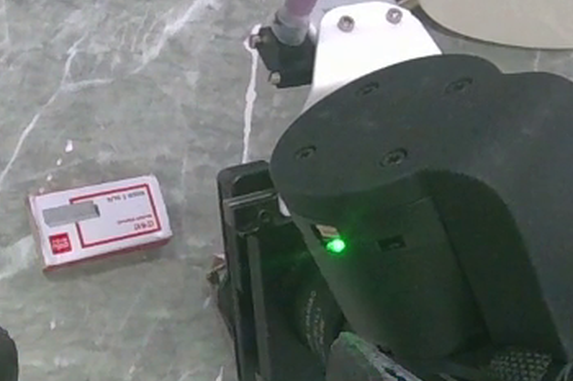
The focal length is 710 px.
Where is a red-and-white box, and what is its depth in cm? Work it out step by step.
Location: (105, 218)
Edges: (37, 233), (164, 205)
Size in the image = sqrt((164 - 37)^2 + (233 - 205)^2) = 130 px
True size ≈ 6.8 cm
Distance from the camera = focal length * true size / size in the image = 710 * 6.8 / 130 = 37.1 cm
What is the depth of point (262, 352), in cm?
28.6
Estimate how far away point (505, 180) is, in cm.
13.6
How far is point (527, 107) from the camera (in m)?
0.144
